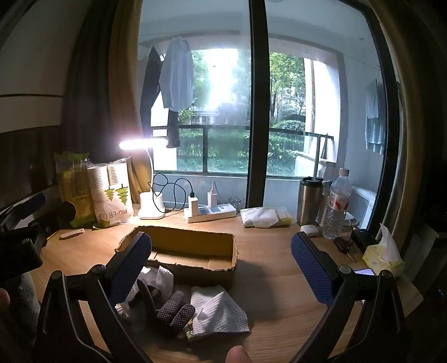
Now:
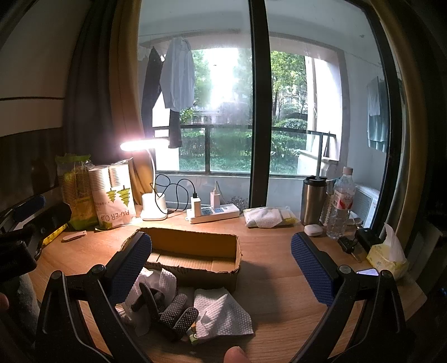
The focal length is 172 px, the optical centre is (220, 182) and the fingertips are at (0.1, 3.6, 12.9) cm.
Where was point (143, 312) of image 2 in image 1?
[139, 308]
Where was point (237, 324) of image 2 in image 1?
[233, 321]
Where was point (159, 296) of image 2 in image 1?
[156, 293]
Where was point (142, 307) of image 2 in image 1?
[138, 303]
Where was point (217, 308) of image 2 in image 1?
[213, 306]
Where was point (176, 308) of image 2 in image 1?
[173, 305]
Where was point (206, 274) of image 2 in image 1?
[202, 272]
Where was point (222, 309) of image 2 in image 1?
[218, 306]
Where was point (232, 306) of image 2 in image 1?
[228, 304]
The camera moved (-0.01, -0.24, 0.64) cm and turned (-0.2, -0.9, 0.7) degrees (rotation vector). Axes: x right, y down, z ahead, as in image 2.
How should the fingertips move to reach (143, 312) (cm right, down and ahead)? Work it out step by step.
In image 1: (139, 308)
Lens distortion: too large to triangulate
Depth by eye ≈ 20.6 cm
Right of the camera ≈ -13.1 cm
Down from the camera ≈ 21.9 cm
From the fingertips = (right, down, depth) − fingertips = (-13.1, 21.9, 20.6) − (0.1, 3.6, 12.9) = (-13.2, 18.3, 7.7) cm
Would closing now pinch that exact spot? no
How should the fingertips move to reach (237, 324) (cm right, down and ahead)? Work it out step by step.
In image 1: (233, 321)
Lens distortion: too large to triangulate
Depth by eye ≈ 20.9 cm
Right of the camera ≈ 2.6 cm
Down from the camera ≈ 23.3 cm
From the fingertips = (right, down, depth) − fingertips = (2.6, 23.3, 20.9) − (0.1, 3.6, 12.9) = (2.5, 19.7, 8.0) cm
Would closing now pinch that exact spot? no
